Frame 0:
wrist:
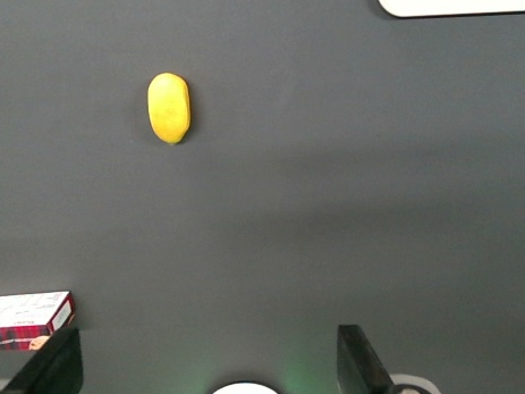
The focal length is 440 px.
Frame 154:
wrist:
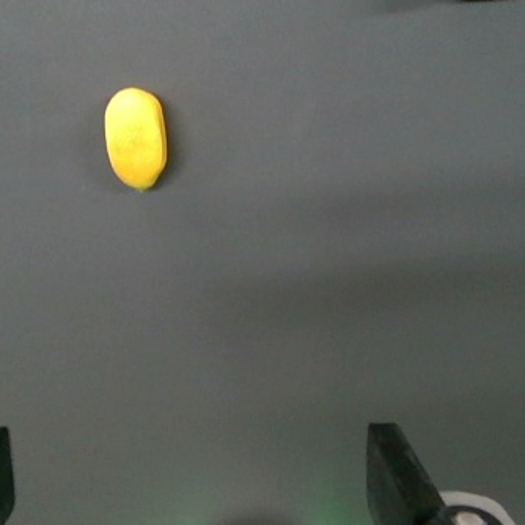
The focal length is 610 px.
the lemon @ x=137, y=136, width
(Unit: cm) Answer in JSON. {"estimate_cm": 5.4}
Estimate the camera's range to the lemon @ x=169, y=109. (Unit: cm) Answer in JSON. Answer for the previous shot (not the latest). {"estimate_cm": 52.5}
